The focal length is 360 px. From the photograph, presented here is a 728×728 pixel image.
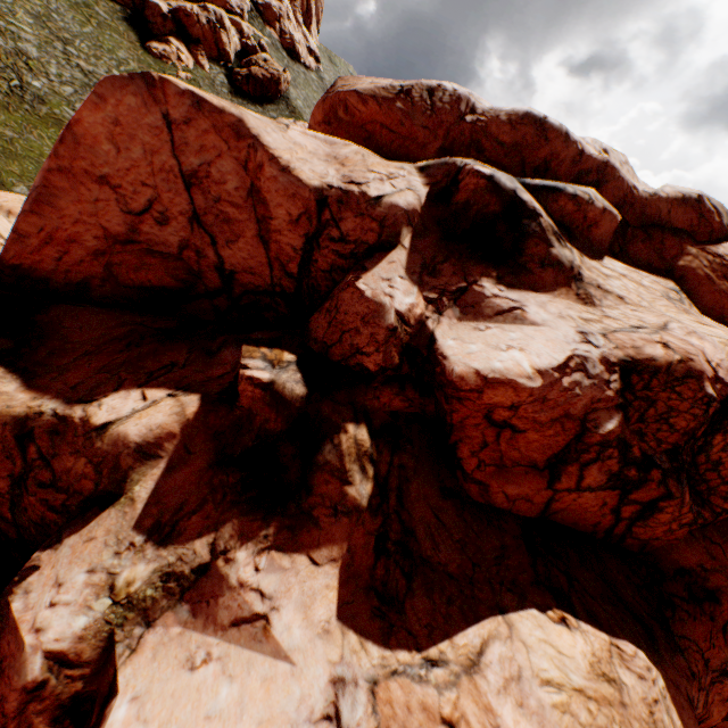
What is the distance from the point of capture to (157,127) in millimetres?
17828

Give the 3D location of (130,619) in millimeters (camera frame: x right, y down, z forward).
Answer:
(-7275, 7947, 11328)

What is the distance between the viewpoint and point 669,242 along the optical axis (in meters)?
23.8

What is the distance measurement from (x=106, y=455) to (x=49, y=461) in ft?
8.19

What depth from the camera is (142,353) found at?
16.2 metres

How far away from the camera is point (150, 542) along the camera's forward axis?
12.6m

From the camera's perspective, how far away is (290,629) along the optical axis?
11.1 m

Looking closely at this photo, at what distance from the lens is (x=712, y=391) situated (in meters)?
14.1

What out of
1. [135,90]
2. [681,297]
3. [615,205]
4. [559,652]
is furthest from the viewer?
[615,205]

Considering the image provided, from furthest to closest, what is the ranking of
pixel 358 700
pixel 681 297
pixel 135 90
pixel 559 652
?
pixel 681 297
pixel 135 90
pixel 559 652
pixel 358 700

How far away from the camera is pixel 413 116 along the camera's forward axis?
24.1m

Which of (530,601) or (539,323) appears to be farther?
(539,323)

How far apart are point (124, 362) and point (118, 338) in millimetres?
1631

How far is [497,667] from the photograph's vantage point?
1038cm

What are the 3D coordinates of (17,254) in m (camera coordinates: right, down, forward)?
(-16.95, -5.37, 17.81)

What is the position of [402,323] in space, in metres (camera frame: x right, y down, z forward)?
(1.68, -1.78, 16.05)

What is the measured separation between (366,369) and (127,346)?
1069 cm

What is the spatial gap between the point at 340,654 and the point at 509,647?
4.99 metres

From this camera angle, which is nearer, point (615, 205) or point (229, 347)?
point (229, 347)

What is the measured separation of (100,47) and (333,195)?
44.1 metres

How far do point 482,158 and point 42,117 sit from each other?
37.6 meters

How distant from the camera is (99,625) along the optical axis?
1100cm
